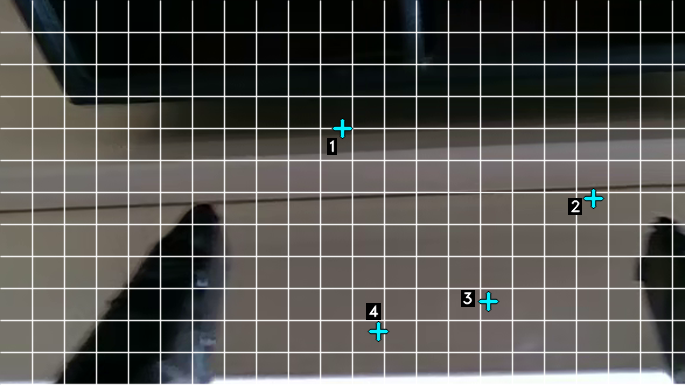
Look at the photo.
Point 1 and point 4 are 2.2 inches apart.
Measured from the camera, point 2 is 6.6 inches away.
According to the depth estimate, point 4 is 5.8 inches from the camera.
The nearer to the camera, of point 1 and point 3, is point 3.
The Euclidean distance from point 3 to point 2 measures 1.5 inches.
